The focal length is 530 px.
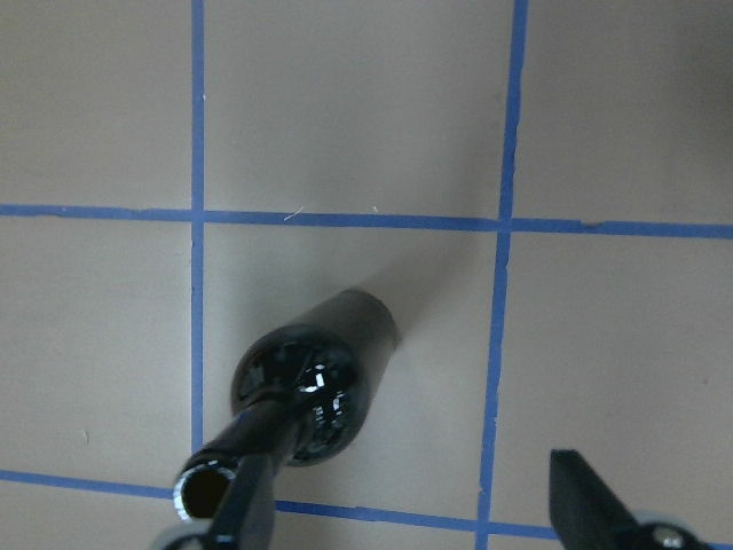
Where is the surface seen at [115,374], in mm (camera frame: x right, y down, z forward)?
(-221, 88, 452)

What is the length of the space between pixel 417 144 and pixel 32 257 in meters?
0.339

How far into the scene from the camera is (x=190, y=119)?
417 mm

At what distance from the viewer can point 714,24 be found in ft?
1.176

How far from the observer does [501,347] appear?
1.326 ft

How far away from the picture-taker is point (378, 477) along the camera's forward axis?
0.430m

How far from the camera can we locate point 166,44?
0.412 meters

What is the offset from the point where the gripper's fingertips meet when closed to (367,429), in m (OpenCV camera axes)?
(-0.016, 0.067, 0.267)

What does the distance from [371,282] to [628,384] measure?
207 millimetres

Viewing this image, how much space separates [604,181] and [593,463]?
21.3 centimetres

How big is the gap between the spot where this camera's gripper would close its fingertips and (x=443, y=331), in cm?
25.3

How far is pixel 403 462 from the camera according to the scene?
42.6cm

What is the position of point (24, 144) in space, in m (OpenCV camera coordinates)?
(-0.291, -0.106, 0.439)

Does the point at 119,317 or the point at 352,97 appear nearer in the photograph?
the point at 352,97

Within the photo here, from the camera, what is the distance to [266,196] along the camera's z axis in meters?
0.416

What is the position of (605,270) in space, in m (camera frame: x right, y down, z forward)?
(0.170, 0.000, 0.388)

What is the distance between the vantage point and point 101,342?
1.477ft

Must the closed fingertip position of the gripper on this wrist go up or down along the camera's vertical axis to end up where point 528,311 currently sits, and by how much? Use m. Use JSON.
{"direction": "up", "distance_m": 0.030}

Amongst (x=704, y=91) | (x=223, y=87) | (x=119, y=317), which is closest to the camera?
(x=704, y=91)

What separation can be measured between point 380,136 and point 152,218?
19.7 cm

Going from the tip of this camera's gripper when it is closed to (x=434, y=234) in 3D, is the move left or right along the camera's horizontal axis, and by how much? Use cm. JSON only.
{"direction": "right", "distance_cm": 3.6}

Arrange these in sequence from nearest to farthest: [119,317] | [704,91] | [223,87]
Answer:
[704,91], [223,87], [119,317]

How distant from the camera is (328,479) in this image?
436 millimetres

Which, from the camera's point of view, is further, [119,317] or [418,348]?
[119,317]

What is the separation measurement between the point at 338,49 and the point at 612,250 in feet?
0.821

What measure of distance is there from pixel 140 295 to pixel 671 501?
0.450 m

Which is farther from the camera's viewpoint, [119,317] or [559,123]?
[119,317]
